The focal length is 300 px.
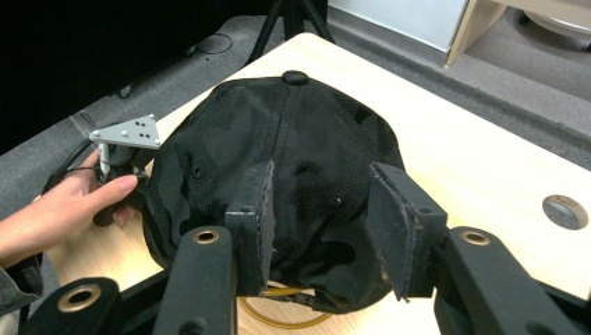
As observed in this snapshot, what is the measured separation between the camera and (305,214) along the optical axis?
155 millimetres

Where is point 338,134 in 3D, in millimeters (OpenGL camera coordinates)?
(23, 18, -165)

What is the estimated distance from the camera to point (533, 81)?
4.400 feet

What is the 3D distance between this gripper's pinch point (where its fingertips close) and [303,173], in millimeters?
38

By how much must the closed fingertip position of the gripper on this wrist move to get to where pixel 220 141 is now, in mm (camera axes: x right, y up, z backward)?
(-47, 20, -46)

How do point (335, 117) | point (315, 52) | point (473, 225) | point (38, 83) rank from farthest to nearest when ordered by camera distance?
point (38, 83) > point (315, 52) > point (473, 225) > point (335, 117)

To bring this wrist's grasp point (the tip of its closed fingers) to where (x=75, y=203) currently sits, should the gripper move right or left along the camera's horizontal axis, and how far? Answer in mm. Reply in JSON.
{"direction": "left", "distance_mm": 247}

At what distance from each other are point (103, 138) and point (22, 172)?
134.4 cm

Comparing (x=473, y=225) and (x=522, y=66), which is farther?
(x=522, y=66)

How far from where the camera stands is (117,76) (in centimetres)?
132.0

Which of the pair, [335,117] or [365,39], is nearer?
[335,117]

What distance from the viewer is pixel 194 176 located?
0.521 feet

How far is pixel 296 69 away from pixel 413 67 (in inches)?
43.76

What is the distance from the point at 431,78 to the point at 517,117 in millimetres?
397

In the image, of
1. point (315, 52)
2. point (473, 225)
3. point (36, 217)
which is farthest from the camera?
point (315, 52)

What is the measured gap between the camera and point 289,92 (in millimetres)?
167

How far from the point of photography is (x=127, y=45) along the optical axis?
4.165 feet

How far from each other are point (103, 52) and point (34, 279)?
3.711 feet

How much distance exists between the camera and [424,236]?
0.072 meters

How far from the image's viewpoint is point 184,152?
0.164 m

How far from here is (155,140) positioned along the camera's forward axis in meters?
0.345

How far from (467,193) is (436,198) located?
1.72 inches

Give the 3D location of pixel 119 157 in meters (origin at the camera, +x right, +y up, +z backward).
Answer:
(-0.198, 0.011, -0.339)

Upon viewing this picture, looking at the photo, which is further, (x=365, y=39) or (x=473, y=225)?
(x=365, y=39)

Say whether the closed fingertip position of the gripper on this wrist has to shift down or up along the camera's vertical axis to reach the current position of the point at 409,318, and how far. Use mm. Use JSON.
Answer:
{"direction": "down", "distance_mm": 158}

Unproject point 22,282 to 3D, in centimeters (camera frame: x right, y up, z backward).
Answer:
(-33.1, -14.0, -36.6)

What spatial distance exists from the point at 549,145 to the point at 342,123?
1378mm
